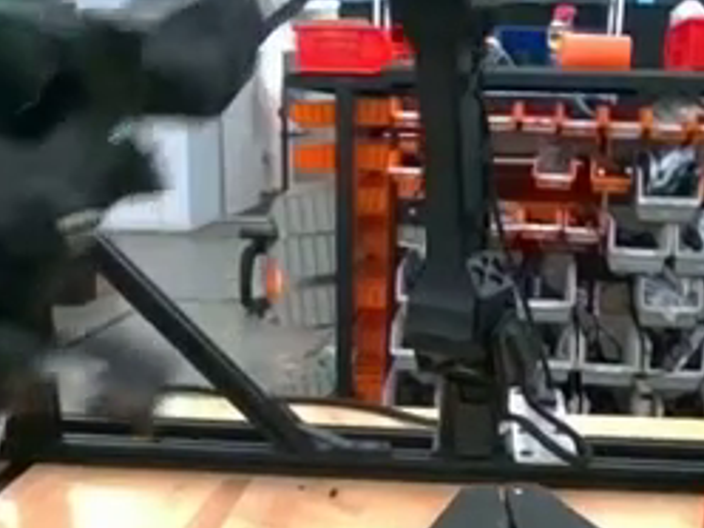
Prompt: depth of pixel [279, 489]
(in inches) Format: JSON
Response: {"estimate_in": 26.9}

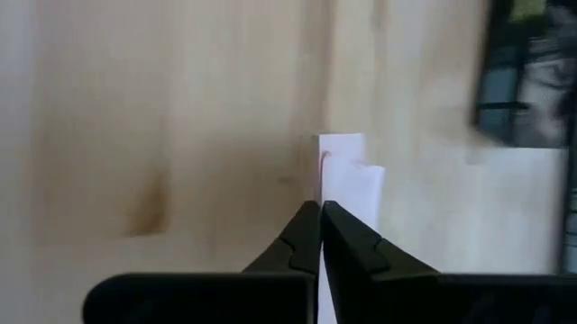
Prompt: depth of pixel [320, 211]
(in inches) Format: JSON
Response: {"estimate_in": 3.8}

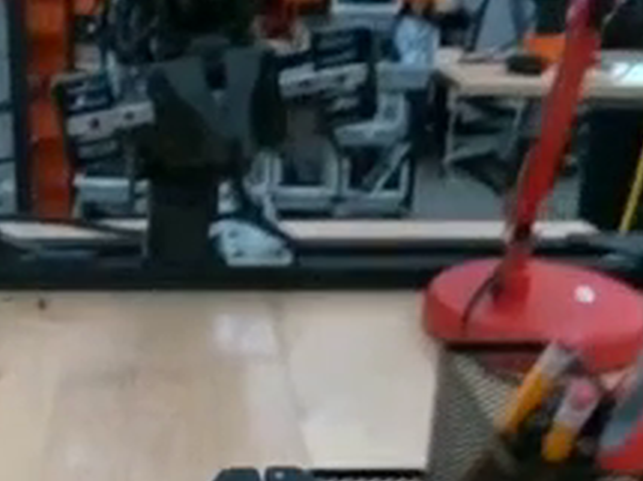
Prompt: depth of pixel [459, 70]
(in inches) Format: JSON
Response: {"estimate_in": 94.2}

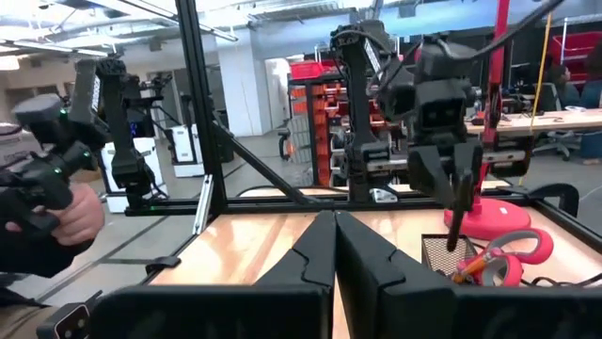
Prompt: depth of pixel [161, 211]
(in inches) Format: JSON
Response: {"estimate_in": 31.0}

